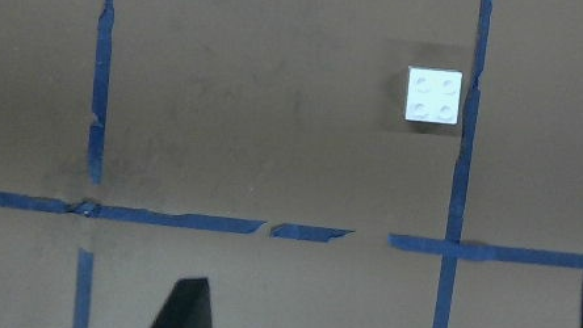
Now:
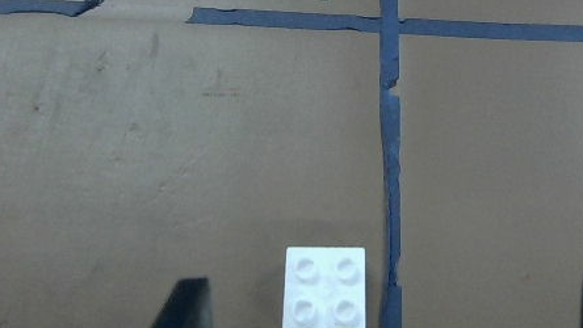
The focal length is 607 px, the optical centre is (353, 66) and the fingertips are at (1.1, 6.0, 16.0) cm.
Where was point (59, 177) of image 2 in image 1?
out of view
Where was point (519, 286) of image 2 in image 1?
[559, 96]
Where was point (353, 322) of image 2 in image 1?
[450, 118]
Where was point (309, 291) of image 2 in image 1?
[423, 97]
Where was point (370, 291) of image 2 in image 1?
[461, 97]
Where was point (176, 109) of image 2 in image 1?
out of view
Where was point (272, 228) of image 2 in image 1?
[398, 45]
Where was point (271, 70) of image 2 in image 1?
out of view
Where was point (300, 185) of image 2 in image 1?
[418, 16]
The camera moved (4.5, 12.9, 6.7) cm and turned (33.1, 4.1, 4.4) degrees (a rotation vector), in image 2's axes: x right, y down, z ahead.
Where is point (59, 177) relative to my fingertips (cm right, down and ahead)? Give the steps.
Same point in image 1: out of view, so can't triangulate
Depth: about 27.6 cm
Right of the camera = (x - centre x) * depth / focal length = (59 - 353) * 27.6 / 607 = -13.4 cm
Down from the camera = (y - centre y) * depth / focal length = (177 - 66) * 27.6 / 607 = 5.0 cm
Offset = (right, down, depth) - fingertips = (-13.4, 5.0, 27.6) - (1.1, 6.0, 16.0) = (-14.5, -1.0, 11.6) cm
Is that point where the fingertips would close? no
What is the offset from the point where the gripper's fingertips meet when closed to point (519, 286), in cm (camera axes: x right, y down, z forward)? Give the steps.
Same point in image 1: (559, 96)
Lens distortion: small
With the camera's turn undone = (559, 96) rotated by (-33.1, -4.1, -4.4) degrees = (567, 479)
Parallax in y = 479 - 286 = 193 px
Pixels from centre = 479 - 66 = 413 px
Depth = (focal length * move down - pixels from centre * move ahead) / parallax = (607 * 12.9 - 413 * 6.7) / 193 = (7830.3 - 2767.1) / 193 = 5063.2 / 193 = 26.2 cm
Right of the camera = (x - centre x) * depth / focal length = (519 - 353) * 26.2 / 607 = 7.2 cm
Down from the camera = (y - centre y) * depth / focal length = (286 - 66) * 26.2 / 607 = 9.5 cm
Offset = (right, down, depth) - fingertips = (7.2, 9.5, 26.2) - (1.1, 6.0, 16.0) = (6.1, 3.5, 10.2) cm
Is that point where the fingertips would close? no
